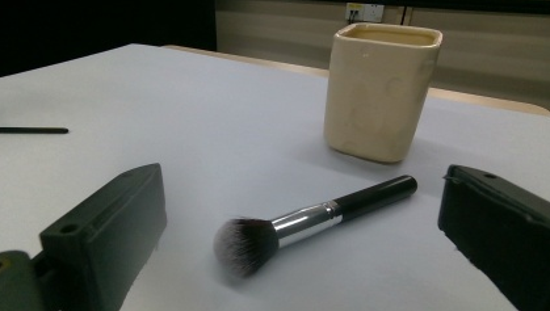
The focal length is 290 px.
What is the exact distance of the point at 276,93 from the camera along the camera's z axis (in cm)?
41.1

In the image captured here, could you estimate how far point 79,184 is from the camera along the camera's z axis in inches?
9.71

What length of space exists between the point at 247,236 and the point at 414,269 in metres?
0.106

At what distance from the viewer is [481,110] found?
36.5cm

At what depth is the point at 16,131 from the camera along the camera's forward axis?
1.051ft

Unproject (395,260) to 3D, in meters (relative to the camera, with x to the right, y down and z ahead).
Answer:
(0.078, 0.068, 0.183)

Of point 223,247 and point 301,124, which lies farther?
point 301,124

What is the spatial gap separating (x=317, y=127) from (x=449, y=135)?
0.477 ft

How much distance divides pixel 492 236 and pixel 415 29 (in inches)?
9.74

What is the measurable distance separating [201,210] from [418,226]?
0.529ft

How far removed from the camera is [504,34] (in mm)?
1152

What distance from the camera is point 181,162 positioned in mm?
273

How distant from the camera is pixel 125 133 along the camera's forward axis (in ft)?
1.043

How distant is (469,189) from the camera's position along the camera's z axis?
0.078 metres

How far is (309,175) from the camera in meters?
0.256

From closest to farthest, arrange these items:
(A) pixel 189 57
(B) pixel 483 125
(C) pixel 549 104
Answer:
(B) pixel 483 125 → (A) pixel 189 57 → (C) pixel 549 104

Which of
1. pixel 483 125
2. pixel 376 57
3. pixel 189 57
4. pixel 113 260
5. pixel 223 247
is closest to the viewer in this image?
pixel 113 260

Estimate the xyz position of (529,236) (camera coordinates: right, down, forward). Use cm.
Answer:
(5.6, 1.8, 6.2)

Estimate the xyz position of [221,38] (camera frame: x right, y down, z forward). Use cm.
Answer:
(-32.9, -71.4, 173.3)

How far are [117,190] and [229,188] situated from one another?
17.2 cm

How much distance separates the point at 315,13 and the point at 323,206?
1.445 metres

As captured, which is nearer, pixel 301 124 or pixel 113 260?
pixel 113 260
